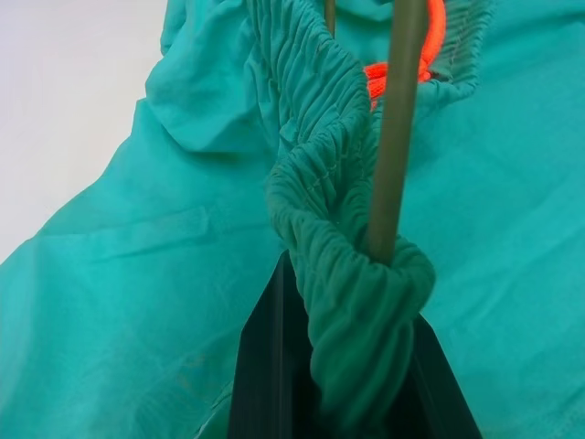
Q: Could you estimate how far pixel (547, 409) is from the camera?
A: About 12.4 centimeters.
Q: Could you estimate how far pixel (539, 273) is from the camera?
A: About 13.8 centimeters.
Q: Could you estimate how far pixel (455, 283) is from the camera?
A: About 13.9 centimeters.
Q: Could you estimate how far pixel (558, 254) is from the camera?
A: About 14.0 centimeters.
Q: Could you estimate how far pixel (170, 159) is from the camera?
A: About 14.9 centimeters.
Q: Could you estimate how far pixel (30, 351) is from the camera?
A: About 13.4 centimeters.
